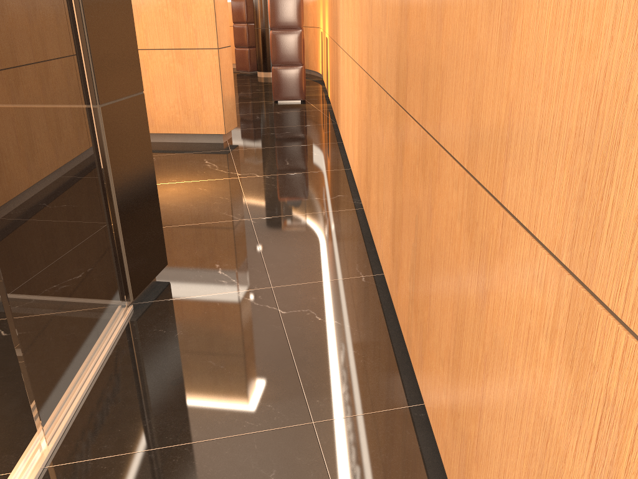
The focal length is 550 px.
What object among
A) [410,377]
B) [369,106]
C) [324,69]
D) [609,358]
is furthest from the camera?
[324,69]

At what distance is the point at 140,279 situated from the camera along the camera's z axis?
259 centimetres

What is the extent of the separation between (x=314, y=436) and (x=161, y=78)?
465 centimetres

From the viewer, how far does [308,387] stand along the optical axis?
2.02 m

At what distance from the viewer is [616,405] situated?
65 cm

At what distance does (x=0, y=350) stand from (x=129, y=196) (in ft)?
2.69

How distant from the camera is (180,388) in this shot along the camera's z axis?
2.02 m

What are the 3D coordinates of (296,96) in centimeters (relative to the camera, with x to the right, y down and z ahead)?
(-32, -209, 807)

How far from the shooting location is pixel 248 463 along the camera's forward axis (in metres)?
1.68

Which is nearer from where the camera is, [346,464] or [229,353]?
[346,464]

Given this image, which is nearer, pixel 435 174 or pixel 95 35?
pixel 435 174

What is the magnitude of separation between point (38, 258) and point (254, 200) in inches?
92.3

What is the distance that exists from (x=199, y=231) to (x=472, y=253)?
251 cm

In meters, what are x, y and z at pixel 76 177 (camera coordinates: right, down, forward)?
(-0.89, -0.23, 2.02)

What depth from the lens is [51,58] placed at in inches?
72.6

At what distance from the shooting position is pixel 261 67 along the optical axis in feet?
36.8

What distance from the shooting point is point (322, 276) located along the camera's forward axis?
9.33ft

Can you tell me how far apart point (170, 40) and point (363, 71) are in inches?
114

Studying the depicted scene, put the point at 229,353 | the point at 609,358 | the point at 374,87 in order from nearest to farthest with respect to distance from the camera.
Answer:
the point at 609,358
the point at 229,353
the point at 374,87

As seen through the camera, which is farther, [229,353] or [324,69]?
[324,69]

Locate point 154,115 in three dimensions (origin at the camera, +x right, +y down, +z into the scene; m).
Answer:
(-1.69, -1.28, 5.70)

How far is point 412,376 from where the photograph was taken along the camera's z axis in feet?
6.76

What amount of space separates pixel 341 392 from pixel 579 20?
154cm
